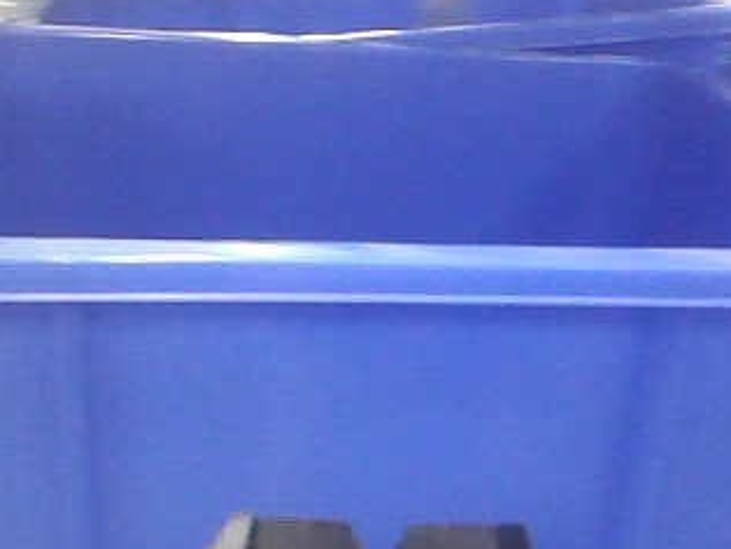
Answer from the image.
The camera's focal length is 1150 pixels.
For this image, determine the depth of the point at (706, 277). Roughly is fine. Answer: 15 inches
depth from camera for the point at (101, 405)
Roughly is fine. Answer: 14 inches
the depth at the point at (562, 475)? Roughly is fine. Answer: 16 inches
Going by depth from the camera, is the point at (91, 12) the nearer one relative to the point at (152, 419)? Return a boolean. Answer: false
